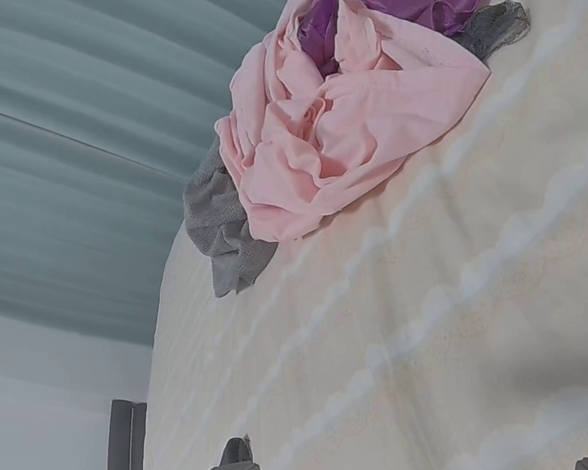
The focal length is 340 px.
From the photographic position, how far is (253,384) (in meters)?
0.340

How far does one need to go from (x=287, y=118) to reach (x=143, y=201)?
173.7 cm

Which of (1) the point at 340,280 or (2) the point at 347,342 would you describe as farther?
(1) the point at 340,280

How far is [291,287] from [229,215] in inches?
5.41

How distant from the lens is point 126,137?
5.251ft

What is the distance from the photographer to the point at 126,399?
2387 mm

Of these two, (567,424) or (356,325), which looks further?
(356,325)

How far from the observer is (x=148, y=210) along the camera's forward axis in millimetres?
1883

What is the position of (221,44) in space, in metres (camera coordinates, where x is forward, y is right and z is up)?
(1.367, -0.318, 0.748)

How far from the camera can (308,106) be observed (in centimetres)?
28.4

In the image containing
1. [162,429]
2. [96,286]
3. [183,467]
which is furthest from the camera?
[96,286]

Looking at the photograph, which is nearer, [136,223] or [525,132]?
[525,132]

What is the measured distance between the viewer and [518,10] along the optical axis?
166 millimetres

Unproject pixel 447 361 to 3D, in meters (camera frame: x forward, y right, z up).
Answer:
(0.142, 0.070, -0.059)

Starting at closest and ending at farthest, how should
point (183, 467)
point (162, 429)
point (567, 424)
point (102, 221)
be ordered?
point (567, 424), point (183, 467), point (162, 429), point (102, 221)

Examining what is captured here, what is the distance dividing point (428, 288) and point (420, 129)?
0.103 meters

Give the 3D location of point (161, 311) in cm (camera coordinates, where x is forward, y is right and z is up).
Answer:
(137.8, -53.5, -28.1)

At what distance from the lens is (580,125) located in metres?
0.118

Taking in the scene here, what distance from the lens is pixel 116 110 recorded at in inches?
59.56

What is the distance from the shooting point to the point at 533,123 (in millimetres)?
142

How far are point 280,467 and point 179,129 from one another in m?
1.583

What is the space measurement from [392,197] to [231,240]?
0.226 m

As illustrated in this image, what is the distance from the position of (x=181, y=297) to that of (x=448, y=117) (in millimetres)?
867
